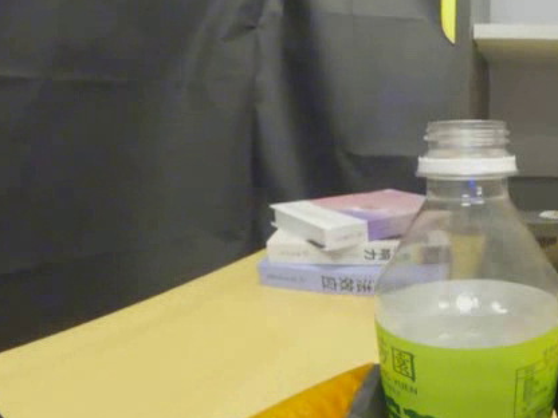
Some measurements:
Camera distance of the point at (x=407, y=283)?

It's roughly 11.9 centimeters from the lens.

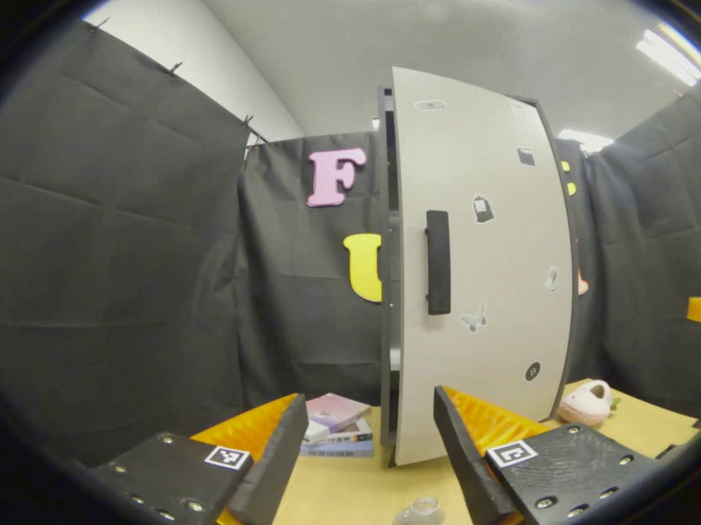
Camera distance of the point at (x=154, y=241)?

It's roughly 82.7 centimeters from the lens.

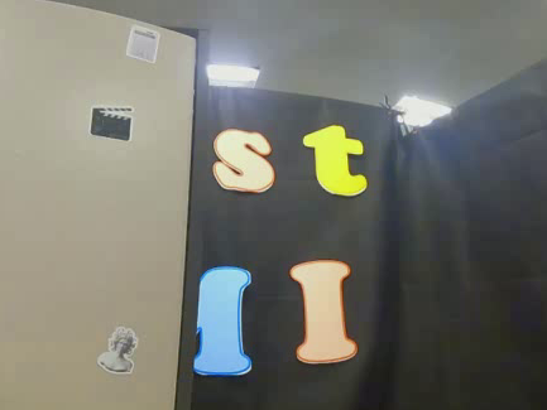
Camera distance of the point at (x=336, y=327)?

It's roughly 102.1 centimeters from the lens.

